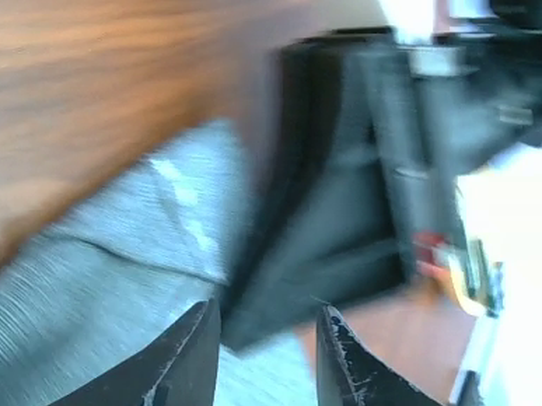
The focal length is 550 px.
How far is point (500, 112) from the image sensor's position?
221 millimetres

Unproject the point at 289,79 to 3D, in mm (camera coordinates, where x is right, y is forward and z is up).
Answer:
(7, 221, 49)

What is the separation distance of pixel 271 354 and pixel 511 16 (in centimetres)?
18.3

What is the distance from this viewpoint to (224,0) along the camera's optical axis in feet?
0.84

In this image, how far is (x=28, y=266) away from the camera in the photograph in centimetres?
16.8

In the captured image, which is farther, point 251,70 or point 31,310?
point 251,70

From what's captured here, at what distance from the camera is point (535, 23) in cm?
21.5

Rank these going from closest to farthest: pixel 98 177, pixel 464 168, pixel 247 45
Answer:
1. pixel 98 177
2. pixel 464 168
3. pixel 247 45

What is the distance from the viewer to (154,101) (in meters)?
0.22

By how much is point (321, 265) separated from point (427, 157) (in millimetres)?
58

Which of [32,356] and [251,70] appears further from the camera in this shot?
[251,70]

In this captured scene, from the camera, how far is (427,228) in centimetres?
21.2

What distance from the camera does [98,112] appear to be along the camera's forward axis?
19.3cm

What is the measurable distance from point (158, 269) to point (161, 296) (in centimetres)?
1.0

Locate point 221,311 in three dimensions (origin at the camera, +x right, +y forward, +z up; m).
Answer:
(-0.020, 0.222, -0.044)

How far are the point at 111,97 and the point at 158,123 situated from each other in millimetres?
24

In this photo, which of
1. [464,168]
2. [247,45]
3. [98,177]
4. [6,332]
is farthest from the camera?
[247,45]

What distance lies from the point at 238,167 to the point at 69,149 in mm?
90

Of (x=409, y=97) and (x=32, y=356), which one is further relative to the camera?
(x=409, y=97)

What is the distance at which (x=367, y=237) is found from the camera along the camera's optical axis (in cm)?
21.3

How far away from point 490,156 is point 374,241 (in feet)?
0.21

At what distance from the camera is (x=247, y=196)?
0.26m

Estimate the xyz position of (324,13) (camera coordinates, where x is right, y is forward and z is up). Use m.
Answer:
(0.033, 0.339, 0.117)
